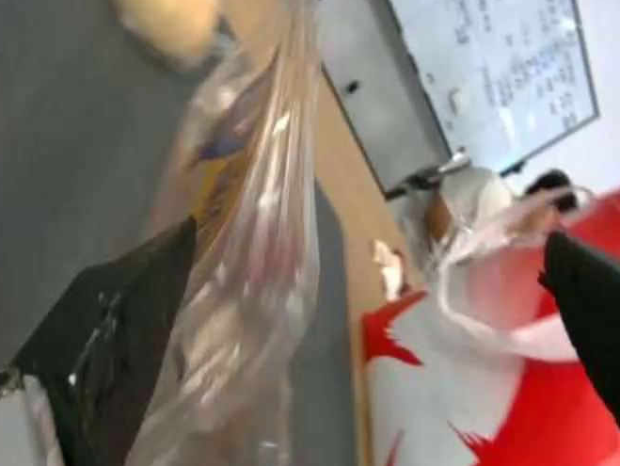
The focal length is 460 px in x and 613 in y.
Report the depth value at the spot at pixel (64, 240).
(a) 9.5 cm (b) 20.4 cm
b
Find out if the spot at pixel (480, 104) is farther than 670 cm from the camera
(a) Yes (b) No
b
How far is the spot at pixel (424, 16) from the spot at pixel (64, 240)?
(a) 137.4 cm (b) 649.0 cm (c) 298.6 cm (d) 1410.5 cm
c
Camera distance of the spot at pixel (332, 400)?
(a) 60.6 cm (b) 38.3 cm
b
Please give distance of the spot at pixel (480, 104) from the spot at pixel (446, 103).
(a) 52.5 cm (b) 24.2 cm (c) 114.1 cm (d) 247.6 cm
b
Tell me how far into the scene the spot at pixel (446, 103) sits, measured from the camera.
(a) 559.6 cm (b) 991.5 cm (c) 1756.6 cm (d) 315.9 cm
d
